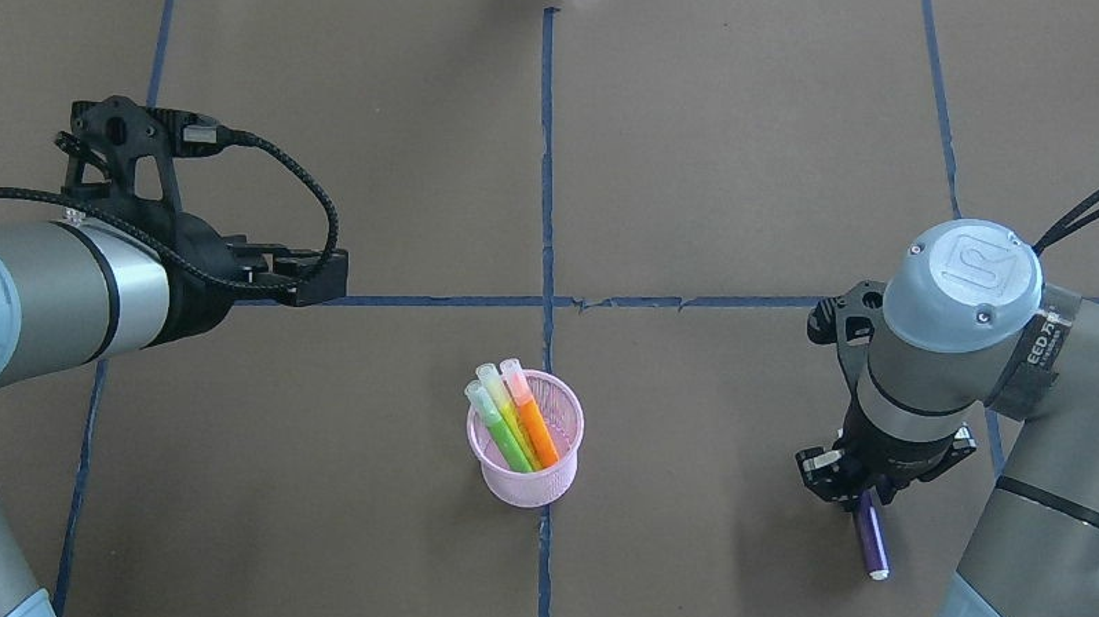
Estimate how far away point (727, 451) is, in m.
0.847
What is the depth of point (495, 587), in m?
0.803
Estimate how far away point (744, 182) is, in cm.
94.3
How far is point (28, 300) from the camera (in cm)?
43.3
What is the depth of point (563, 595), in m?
0.797
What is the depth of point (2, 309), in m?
0.419
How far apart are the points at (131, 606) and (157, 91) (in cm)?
52.5
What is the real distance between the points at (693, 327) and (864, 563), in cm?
25.9
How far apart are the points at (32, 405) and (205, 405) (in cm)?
15.3
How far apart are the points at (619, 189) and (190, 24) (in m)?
0.481
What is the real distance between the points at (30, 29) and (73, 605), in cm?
61.7
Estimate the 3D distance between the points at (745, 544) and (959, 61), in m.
0.571
